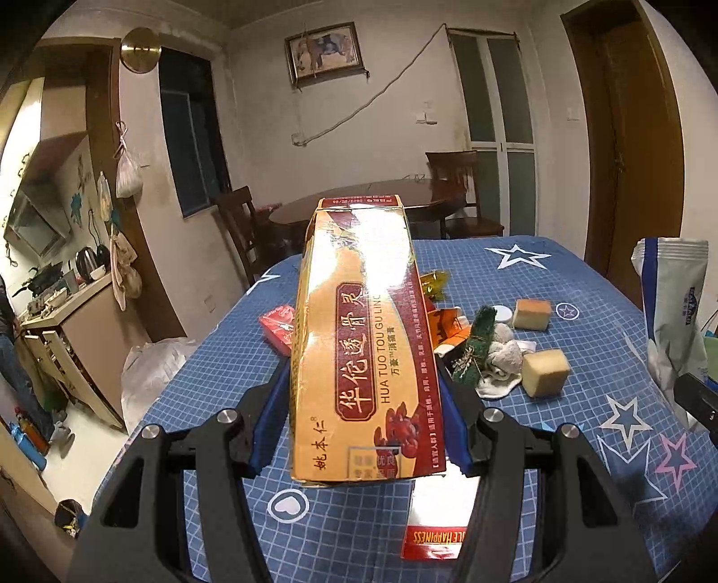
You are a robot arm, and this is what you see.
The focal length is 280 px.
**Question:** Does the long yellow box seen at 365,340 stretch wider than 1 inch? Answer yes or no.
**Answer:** Yes

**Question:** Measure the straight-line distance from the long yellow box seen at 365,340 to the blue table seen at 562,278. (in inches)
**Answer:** 19.0 inches

